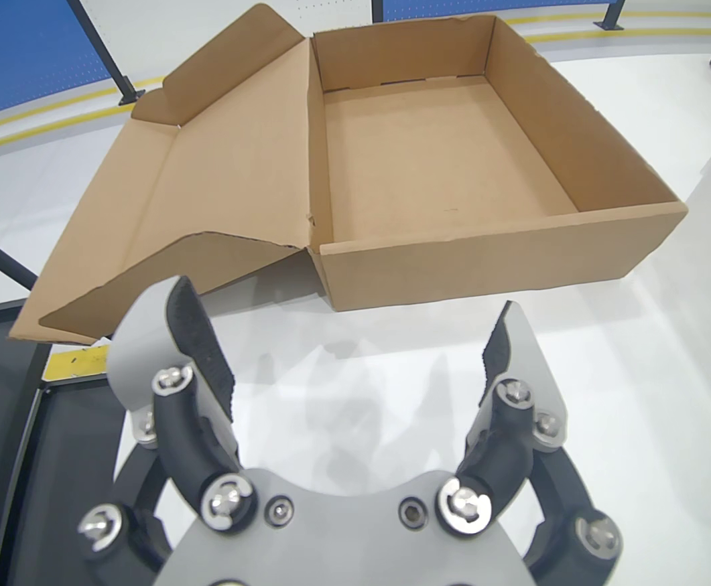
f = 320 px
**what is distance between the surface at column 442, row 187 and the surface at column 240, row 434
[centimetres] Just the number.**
25.5

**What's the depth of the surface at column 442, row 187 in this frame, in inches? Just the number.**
11.4

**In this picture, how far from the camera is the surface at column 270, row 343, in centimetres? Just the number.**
22.4

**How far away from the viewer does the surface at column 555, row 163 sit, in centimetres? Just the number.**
28.5

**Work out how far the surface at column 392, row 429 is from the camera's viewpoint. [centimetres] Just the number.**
19.0

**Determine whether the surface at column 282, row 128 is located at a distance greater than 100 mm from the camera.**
yes

